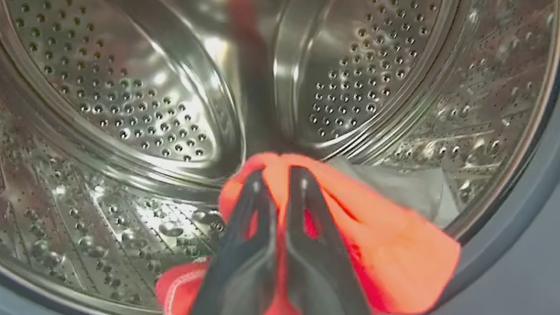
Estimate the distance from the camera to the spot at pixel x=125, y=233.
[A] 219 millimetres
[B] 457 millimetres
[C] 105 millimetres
B
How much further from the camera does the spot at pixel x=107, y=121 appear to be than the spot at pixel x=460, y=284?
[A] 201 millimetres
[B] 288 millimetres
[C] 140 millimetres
B
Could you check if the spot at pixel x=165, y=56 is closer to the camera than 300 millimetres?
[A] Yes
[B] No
B
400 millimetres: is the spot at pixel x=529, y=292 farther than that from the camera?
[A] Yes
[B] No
B
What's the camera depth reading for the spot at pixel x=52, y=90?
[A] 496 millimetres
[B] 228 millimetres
A
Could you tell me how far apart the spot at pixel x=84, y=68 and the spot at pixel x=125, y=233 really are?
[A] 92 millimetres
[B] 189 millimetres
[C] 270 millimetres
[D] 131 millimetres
B
